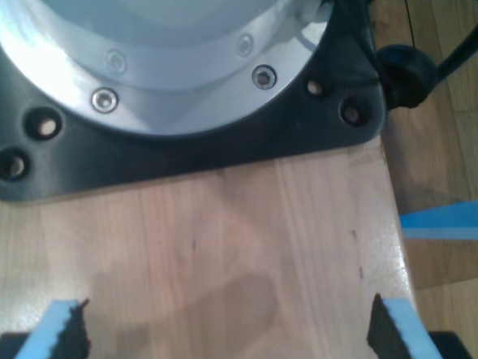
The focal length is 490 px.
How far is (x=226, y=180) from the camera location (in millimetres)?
182

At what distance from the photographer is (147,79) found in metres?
0.123

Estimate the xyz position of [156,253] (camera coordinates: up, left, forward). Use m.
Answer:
(-0.026, 0.029, 0.176)

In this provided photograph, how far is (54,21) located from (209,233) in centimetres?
9.8

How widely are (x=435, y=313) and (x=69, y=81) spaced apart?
0.897 m

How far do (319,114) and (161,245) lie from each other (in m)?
0.076

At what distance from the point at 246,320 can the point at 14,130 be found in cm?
10.4

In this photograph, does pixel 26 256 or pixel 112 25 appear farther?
pixel 26 256

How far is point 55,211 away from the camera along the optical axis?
6.84 inches

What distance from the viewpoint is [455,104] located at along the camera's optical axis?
0.971m

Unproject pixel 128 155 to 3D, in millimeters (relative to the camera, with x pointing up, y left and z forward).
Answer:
(8, 37, 164)

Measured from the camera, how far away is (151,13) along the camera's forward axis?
0.288ft

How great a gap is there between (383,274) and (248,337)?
5.5 centimetres

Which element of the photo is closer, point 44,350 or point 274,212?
point 44,350

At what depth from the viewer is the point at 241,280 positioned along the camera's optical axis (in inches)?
7.05

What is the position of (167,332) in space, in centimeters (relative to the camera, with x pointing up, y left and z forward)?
(-5.4, 2.5, 17.4)

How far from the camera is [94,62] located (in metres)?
0.119

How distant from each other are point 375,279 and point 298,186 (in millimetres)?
45

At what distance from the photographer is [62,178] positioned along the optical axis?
17.0 centimetres

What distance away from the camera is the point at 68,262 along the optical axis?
173mm

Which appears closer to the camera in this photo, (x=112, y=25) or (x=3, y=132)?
(x=112, y=25)
